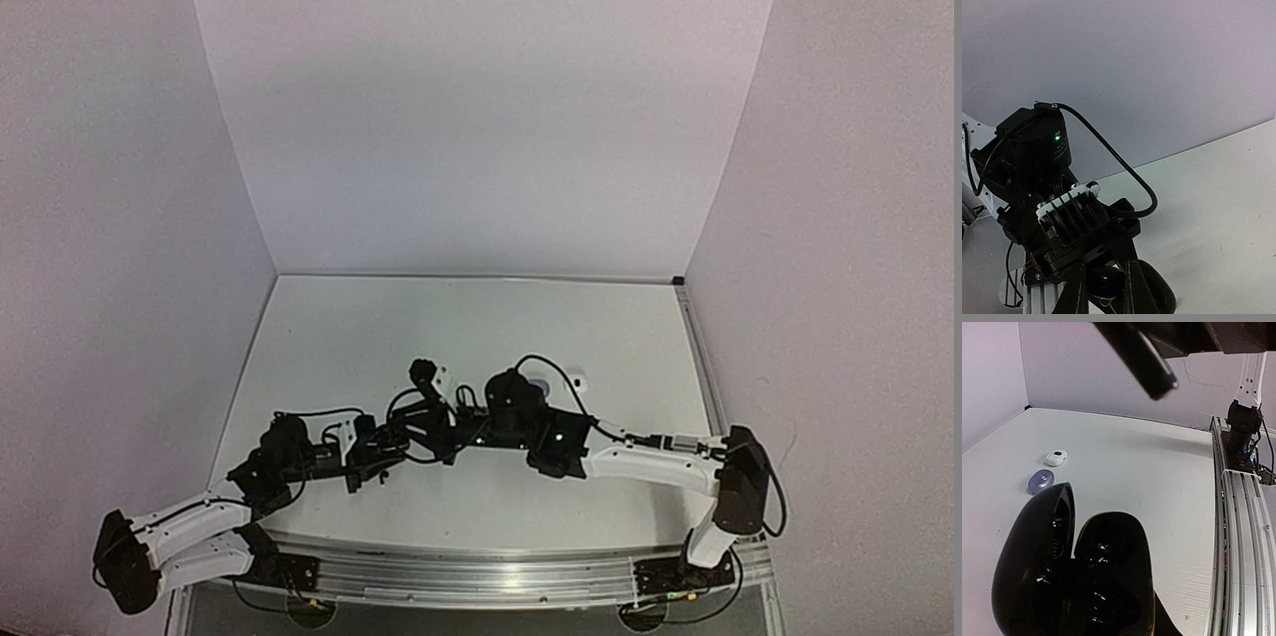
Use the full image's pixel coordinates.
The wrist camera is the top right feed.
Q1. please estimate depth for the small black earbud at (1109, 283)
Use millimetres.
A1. 90 millimetres

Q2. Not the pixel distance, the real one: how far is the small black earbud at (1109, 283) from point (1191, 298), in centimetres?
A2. 33 centimetres

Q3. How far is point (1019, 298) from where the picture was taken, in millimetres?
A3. 377 millimetres

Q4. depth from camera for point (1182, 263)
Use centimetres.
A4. 39 centimetres

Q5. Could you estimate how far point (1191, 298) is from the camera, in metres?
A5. 0.33 metres

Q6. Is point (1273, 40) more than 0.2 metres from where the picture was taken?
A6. yep

